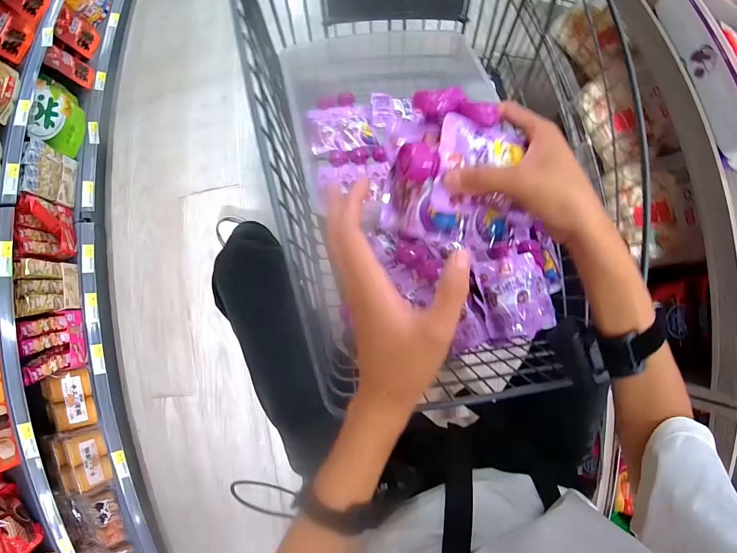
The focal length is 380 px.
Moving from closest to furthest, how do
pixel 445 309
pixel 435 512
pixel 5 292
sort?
pixel 445 309 < pixel 435 512 < pixel 5 292

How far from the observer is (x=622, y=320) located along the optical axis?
0.245 meters

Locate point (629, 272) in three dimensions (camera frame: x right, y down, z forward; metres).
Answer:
(0.196, -0.010, 0.234)

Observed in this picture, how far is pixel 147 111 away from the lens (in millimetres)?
1064

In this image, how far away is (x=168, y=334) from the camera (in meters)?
1.003

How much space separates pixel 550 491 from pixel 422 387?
11.14 inches

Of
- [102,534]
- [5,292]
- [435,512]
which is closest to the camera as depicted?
[435,512]

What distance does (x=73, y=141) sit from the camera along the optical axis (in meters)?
0.839

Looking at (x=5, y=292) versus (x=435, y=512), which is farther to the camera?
(x=5, y=292)

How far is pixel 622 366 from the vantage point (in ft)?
0.821

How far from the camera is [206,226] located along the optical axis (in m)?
1.032

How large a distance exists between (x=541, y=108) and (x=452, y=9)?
322mm

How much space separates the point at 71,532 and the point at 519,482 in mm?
1287

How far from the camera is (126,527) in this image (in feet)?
2.638

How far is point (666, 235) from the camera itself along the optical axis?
0.526 m

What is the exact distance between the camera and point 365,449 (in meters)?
0.243

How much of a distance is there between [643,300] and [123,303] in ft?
4.087

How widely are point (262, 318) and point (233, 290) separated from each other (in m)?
0.056

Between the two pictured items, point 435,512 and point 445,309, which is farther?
point 435,512

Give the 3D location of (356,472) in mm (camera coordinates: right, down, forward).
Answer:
(-7, 139, 244)

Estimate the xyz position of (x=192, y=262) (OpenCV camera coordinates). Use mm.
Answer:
(-510, -50, 1019)

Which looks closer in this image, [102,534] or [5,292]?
[5,292]

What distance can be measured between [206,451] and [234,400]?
0.665ft
